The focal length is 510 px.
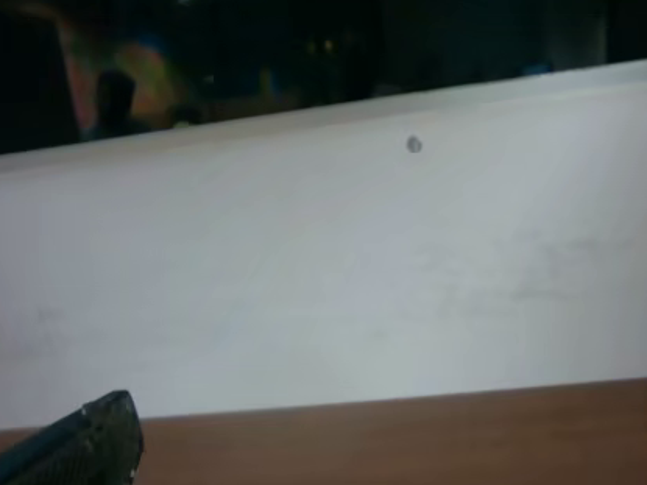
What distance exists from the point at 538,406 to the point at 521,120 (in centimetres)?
34.5

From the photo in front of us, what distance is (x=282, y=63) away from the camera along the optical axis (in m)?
0.594

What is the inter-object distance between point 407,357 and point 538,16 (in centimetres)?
43.8

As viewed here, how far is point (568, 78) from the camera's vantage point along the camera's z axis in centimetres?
53.4

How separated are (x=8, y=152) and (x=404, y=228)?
51.2 centimetres

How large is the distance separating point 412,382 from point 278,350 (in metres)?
0.183

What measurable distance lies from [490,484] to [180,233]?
465mm

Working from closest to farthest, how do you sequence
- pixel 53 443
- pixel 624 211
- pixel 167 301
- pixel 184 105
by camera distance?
pixel 53 443 → pixel 624 211 → pixel 184 105 → pixel 167 301

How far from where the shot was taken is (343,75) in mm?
584

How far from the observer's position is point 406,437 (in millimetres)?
592

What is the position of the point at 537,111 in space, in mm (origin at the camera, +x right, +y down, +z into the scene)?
(244, -150, 550)

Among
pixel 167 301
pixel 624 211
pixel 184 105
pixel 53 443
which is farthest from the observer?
pixel 167 301

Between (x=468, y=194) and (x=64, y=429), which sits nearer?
(x=64, y=429)

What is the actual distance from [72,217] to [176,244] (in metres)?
0.142

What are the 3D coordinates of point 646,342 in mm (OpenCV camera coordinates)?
(403, 125, 589)

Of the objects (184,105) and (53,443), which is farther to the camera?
(184,105)

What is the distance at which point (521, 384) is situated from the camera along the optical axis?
0.633 metres

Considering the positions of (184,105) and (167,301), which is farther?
(167,301)

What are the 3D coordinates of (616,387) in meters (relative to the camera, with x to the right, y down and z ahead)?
(0.368, 0.183, 0.598)

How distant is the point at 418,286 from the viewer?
24.70 inches

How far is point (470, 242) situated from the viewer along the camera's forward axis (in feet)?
1.972

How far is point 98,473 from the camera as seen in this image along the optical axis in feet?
0.286

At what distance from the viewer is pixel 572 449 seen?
0.511m
